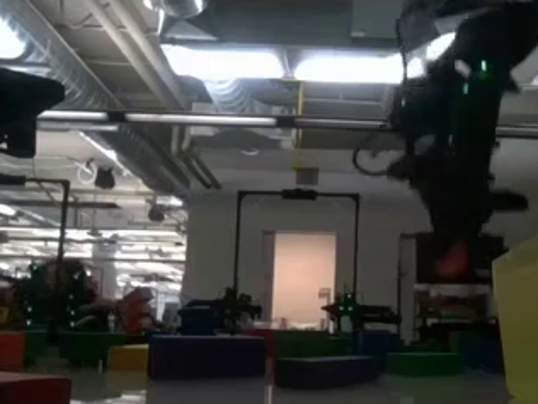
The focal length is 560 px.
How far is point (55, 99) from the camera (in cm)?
36.5
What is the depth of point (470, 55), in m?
0.629
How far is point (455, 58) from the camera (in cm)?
63.2
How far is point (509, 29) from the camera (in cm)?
60.4
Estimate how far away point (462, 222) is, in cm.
65.3
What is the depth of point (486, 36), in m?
0.617
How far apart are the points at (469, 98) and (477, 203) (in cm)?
11.9
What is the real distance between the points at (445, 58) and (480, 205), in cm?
17.2
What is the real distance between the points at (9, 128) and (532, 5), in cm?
51.9
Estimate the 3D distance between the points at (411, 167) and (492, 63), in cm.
18.4
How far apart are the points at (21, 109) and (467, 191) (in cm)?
45.6
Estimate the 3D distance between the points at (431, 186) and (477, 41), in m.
0.167
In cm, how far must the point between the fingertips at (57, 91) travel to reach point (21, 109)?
2.6
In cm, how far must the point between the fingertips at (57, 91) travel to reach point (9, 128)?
5.1
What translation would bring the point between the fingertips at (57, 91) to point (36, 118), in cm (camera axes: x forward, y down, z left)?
9.4, -0.8, 6.6
